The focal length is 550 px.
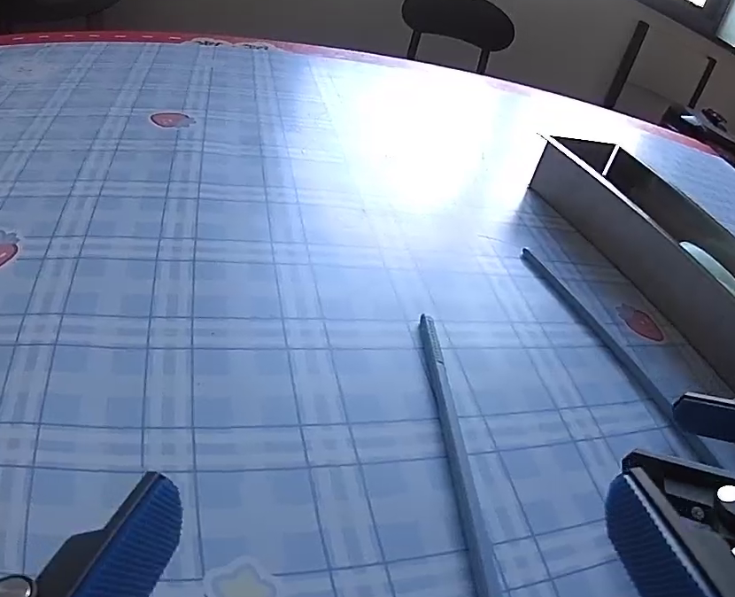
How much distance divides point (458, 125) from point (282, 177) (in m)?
0.20

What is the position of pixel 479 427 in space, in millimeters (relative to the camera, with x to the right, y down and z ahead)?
(40, 47, 191)

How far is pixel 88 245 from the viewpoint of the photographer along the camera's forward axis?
215 mm

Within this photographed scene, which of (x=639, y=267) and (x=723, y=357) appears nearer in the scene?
(x=723, y=357)

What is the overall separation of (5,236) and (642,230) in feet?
1.09

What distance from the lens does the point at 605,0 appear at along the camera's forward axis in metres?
1.24

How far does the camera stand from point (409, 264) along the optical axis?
25.8cm

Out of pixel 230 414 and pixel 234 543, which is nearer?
pixel 234 543

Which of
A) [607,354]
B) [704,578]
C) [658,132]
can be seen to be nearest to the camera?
[704,578]

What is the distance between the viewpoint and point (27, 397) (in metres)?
0.15

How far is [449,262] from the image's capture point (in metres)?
0.27

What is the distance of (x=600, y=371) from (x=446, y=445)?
96 mm

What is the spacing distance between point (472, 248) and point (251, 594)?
0.21 metres

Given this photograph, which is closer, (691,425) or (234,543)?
(234,543)

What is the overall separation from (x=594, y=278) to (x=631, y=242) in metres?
0.03

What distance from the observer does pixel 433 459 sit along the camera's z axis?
0.17 metres

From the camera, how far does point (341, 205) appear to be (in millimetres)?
286

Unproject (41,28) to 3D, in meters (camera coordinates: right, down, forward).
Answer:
(-0.597, -0.496, 0.774)

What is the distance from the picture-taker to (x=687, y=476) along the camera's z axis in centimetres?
14.9

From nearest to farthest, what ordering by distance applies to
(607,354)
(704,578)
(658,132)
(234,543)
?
(704,578), (234,543), (607,354), (658,132)

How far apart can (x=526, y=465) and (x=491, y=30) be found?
43.49 inches

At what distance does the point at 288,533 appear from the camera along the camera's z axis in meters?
0.14

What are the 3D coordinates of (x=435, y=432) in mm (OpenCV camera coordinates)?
(23, 46, 184)
